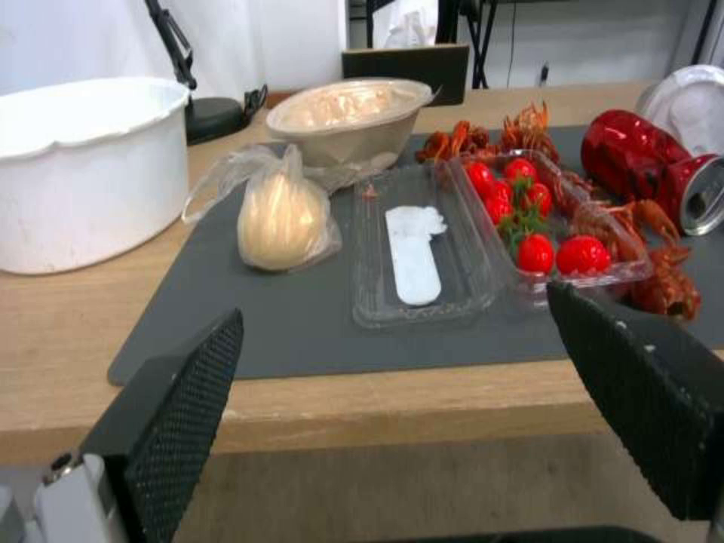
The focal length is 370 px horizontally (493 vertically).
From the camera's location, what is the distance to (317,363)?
0.244 metres

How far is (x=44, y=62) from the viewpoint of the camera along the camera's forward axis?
727mm

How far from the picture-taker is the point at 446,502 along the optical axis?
3.181 feet

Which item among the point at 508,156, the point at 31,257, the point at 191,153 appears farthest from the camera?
the point at 191,153

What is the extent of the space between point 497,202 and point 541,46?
9.152 feet

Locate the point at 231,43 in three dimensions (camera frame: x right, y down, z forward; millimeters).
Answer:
(-258, -352, 726)

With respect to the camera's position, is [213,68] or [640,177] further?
[213,68]

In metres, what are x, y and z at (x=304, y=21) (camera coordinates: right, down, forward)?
(-0.106, -0.359, 0.680)

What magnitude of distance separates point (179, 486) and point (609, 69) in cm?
340.3

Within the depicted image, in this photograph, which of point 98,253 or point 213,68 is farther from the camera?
point 213,68

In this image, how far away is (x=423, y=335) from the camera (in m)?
0.256

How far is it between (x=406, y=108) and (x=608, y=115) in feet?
0.731

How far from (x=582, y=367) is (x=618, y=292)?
188 mm

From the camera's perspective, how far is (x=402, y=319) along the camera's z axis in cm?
25.6

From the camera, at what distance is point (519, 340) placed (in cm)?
24.7

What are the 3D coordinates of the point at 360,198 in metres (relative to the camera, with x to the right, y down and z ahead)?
(-0.001, -0.064, 0.397)

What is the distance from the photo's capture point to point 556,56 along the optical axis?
2613 millimetres

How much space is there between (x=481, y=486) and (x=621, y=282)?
0.884 m

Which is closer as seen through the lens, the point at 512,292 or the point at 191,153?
the point at 512,292

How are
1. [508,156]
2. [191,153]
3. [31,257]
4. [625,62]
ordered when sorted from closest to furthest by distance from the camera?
[31,257]
[508,156]
[191,153]
[625,62]

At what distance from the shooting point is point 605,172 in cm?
38.9

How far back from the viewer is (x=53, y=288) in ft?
1.060

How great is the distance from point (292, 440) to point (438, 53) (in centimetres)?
59.4
